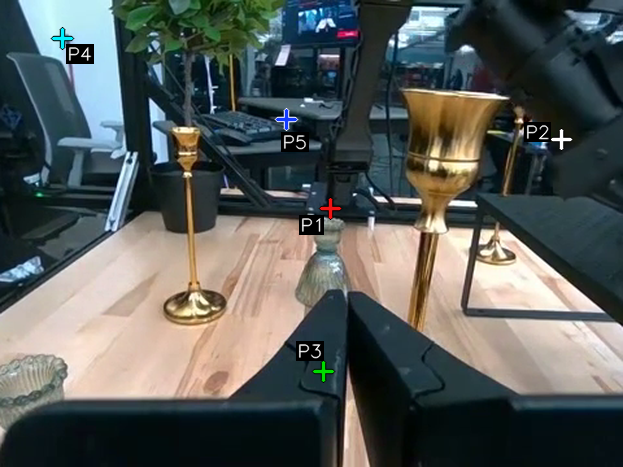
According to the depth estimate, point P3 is 6.4 cm from the camera.
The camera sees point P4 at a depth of 286.8 cm.
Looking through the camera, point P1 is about 76.7 cm away.
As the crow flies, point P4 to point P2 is 344.4 cm.
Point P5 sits 137.8 cm from the camera.
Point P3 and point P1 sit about 70.8 cm from each other.
